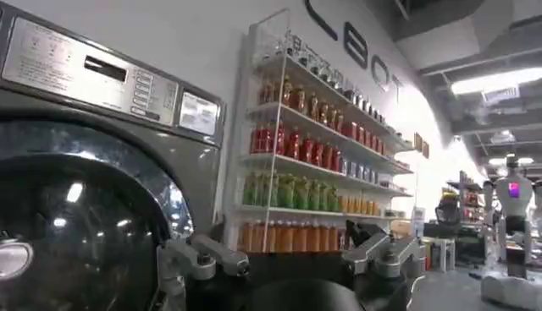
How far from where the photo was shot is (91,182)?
556 millimetres

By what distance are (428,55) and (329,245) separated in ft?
13.139

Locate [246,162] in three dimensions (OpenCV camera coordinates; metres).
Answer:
(-0.191, 0.011, 1.963)

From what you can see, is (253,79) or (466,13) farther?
(466,13)

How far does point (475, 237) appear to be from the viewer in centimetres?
548.1

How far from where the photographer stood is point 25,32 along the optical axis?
0.457m

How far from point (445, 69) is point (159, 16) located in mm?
5040

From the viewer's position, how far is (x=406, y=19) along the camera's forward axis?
13.748ft

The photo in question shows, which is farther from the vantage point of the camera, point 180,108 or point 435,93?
point 435,93

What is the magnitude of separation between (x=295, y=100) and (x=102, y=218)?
1622mm

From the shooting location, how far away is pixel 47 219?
1.719 feet

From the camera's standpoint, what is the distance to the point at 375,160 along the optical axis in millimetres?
3081

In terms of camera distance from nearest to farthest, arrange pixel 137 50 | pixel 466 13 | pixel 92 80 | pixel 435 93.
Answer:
pixel 92 80 < pixel 137 50 < pixel 466 13 < pixel 435 93

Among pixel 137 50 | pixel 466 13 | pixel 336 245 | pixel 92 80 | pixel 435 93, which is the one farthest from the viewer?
pixel 435 93

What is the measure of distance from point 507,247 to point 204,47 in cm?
384.7

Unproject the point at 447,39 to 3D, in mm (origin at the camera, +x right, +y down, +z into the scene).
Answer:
(2646, -1861, 4238)

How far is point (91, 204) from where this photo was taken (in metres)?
0.567

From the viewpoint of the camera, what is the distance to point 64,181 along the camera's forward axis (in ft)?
1.720

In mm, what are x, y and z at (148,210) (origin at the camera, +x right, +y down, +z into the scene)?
(-279, 111, 621)

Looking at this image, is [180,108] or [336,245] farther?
[336,245]

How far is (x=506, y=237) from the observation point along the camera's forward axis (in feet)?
10.435

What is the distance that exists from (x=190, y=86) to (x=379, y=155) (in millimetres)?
2565

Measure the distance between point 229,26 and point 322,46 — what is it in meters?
1.200
